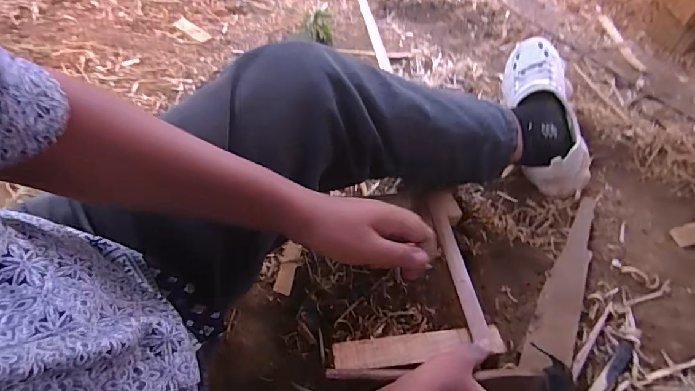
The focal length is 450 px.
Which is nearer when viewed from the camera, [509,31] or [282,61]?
[282,61]

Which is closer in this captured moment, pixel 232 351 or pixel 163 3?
pixel 232 351

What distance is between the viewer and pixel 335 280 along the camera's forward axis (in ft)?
2.059

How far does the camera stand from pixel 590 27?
1116 mm

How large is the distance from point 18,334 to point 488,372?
45.6 centimetres

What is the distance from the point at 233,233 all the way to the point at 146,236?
95 mm

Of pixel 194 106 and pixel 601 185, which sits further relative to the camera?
pixel 601 185

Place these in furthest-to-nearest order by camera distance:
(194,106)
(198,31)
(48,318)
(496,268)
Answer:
(198,31) > (496,268) > (194,106) > (48,318)

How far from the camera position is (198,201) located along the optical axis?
1.195ft

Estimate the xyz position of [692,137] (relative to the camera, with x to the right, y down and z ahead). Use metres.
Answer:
(0.597, -0.100, 0.774)

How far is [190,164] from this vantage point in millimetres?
351

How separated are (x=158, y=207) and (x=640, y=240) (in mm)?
710

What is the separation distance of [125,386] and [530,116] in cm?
65.3

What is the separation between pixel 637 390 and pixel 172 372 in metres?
0.573

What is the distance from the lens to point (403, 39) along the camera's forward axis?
1282 mm

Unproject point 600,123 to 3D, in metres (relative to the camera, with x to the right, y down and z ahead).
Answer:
(0.465, -0.132, 0.821)

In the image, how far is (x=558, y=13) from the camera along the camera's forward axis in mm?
1198

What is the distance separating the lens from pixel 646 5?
1.064m

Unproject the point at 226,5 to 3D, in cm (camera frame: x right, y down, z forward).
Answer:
(-30.4, -47.7, 112.5)

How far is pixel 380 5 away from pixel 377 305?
117.0cm

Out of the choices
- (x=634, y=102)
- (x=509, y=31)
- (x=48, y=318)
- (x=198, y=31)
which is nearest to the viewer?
(x=48, y=318)

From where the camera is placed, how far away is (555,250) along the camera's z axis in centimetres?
68.5

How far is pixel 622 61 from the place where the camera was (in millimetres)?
968
